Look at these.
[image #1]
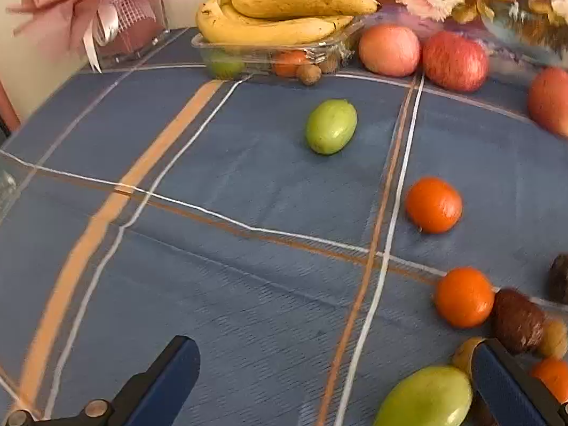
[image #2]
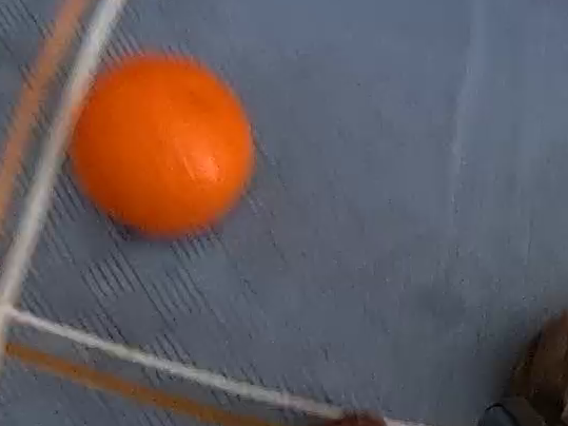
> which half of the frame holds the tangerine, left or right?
left
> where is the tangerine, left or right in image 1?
right
